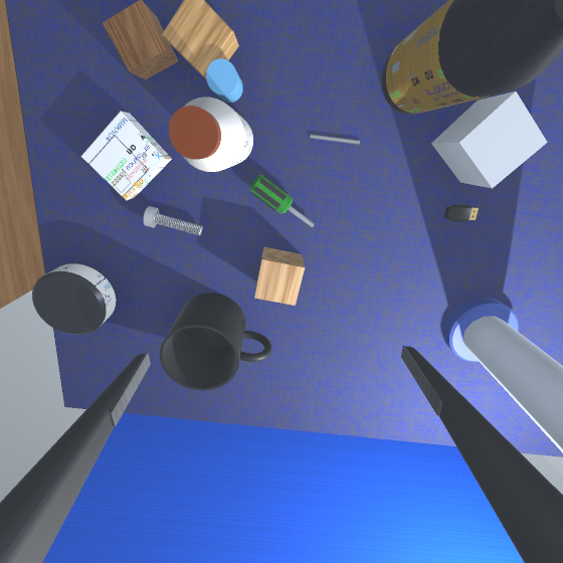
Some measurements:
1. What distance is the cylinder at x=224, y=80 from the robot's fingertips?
0.263 m
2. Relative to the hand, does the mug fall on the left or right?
left
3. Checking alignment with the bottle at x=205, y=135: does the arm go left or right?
left
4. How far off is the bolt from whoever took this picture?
0.361 m
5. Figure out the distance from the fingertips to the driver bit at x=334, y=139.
0.291 m
